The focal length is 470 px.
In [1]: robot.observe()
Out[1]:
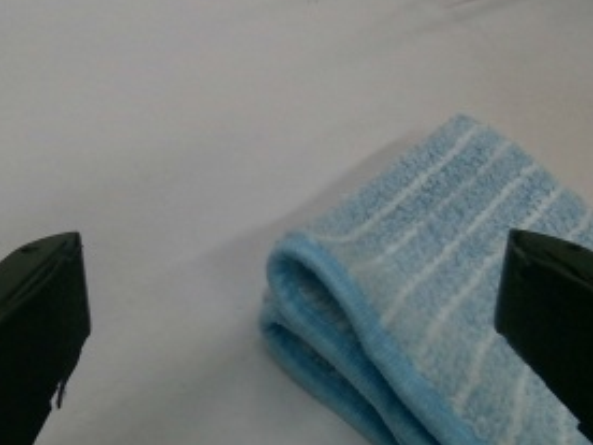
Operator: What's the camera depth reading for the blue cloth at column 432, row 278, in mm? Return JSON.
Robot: {"result_mm": 163}
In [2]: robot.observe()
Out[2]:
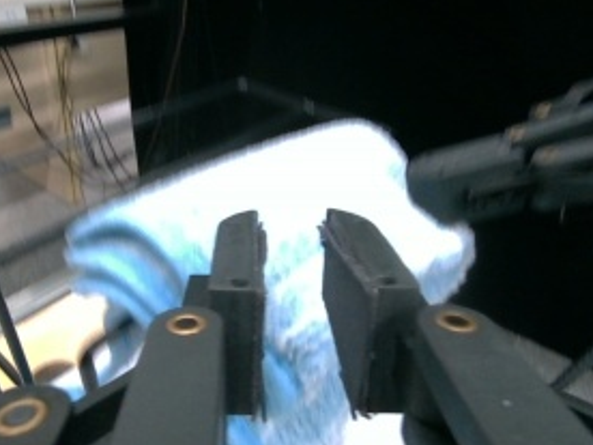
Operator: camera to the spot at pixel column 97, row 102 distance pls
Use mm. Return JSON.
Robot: {"result_mm": 1483}
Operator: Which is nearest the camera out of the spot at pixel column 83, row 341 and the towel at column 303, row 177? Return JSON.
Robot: {"result": "towel at column 303, row 177"}
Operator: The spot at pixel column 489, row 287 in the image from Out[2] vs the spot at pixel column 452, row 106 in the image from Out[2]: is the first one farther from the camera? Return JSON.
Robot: {"result": true}
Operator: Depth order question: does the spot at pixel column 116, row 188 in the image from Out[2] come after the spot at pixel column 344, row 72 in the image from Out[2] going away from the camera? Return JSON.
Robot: {"result": true}
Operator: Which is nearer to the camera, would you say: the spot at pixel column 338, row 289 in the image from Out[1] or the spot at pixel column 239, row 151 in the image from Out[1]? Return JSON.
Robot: {"result": "spot at pixel column 338, row 289 in the image from Out[1]"}
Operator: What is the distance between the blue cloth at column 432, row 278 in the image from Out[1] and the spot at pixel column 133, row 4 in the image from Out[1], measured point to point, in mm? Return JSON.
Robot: {"result_mm": 226}
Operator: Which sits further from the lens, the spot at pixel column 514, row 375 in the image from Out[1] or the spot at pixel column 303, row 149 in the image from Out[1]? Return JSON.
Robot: {"result": "spot at pixel column 303, row 149 in the image from Out[1]"}
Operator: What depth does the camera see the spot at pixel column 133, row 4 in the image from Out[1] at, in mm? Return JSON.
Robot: {"result_mm": 263}
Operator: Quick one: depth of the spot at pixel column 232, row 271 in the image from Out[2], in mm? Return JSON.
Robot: {"result_mm": 79}
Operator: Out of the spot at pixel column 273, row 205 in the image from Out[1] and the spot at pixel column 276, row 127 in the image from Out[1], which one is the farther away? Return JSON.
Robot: {"result": "spot at pixel column 276, row 127 in the image from Out[1]"}
